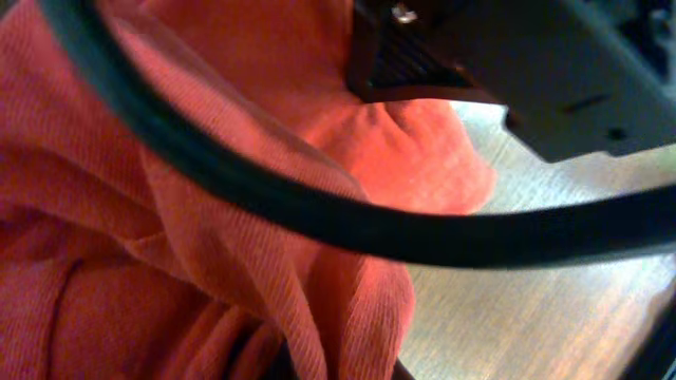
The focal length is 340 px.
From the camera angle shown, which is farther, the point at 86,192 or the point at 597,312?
the point at 597,312

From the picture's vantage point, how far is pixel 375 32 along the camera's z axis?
0.11 metres

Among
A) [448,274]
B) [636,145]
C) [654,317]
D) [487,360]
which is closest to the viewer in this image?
[636,145]

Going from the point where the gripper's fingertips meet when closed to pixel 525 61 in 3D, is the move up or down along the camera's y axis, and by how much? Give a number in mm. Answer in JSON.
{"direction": "up", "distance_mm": 55}

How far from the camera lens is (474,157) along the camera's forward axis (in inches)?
6.30

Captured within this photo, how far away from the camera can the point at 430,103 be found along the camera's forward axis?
0.502 ft

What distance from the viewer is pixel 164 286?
4.57 inches

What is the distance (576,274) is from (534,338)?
2.18 inches

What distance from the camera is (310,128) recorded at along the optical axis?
5.65 inches

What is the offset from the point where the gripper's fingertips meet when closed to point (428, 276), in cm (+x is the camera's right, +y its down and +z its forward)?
(5.5, 1.8, 11.1)

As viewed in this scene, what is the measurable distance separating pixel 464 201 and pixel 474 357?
0.459 feet

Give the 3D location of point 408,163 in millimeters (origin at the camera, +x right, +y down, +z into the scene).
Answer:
(30, -12, 149)

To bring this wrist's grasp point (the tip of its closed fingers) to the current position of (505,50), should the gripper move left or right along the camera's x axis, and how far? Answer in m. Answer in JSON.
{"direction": "right", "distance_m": 0.028}

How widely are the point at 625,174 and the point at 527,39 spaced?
254mm

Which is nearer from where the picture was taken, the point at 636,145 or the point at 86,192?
the point at 636,145

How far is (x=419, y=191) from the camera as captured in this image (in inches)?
5.98

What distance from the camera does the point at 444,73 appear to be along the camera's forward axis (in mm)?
111

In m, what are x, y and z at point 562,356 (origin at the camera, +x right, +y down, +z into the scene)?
(0.175, 0.130, 0.265)

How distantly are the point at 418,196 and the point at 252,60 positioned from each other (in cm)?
9.0

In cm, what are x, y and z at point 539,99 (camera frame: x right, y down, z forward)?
(3.6, -1.7, 6.2)

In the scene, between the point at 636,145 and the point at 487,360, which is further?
the point at 487,360

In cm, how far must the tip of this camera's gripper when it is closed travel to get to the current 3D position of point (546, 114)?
7.0

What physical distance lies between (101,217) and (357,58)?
102mm

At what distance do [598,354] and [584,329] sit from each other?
0.04m

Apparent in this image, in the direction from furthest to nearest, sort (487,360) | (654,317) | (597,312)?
1. (654,317)
2. (597,312)
3. (487,360)

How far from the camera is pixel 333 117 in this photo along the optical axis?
5.75 inches

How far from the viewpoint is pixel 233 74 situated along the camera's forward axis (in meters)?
0.13
